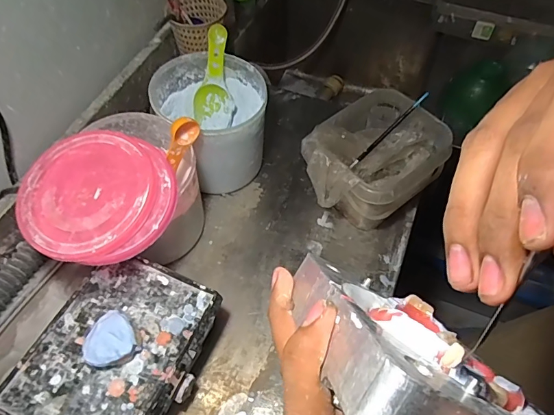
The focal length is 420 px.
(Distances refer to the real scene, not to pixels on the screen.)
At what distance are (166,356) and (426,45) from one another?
3.198ft

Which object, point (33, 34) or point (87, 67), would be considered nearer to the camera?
point (33, 34)

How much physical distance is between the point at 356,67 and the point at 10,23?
0.950m

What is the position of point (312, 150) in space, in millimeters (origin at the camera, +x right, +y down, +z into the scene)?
(49, -77, 568)

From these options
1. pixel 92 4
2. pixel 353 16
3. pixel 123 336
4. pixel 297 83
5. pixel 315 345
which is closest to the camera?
pixel 315 345

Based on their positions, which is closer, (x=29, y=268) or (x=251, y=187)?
(x=29, y=268)

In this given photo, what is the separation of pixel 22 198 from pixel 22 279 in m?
0.134

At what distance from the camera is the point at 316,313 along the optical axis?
174 millimetres

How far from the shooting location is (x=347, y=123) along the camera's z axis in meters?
0.642

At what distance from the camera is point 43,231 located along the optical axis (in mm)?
457

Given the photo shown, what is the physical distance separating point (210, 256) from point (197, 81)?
0.271 metres

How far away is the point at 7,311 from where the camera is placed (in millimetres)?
546

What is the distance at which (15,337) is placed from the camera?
54.3cm

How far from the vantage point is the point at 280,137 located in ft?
2.398

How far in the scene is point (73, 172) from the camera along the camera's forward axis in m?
0.484

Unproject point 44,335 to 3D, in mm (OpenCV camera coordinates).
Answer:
(-255, 141, 462)

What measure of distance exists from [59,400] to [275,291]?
0.331m

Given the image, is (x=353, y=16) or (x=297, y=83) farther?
(x=297, y=83)

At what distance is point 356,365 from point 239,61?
54.9cm

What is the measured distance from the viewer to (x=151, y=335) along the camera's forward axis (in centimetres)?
46.7

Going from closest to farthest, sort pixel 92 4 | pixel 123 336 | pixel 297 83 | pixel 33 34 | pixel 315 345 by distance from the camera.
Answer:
1. pixel 315 345
2. pixel 123 336
3. pixel 33 34
4. pixel 92 4
5. pixel 297 83

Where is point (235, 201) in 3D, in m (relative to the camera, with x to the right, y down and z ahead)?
(-0.066, -0.009, 0.669)

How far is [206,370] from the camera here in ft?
1.742
